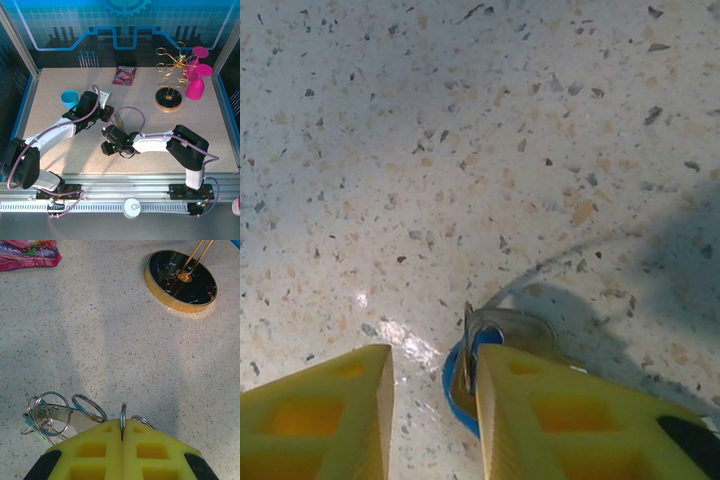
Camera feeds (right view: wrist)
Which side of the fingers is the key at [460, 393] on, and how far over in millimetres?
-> 6 mm right.
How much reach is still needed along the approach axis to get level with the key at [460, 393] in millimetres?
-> 7 mm.
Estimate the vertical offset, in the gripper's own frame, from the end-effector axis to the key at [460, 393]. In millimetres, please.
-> 15 mm down.
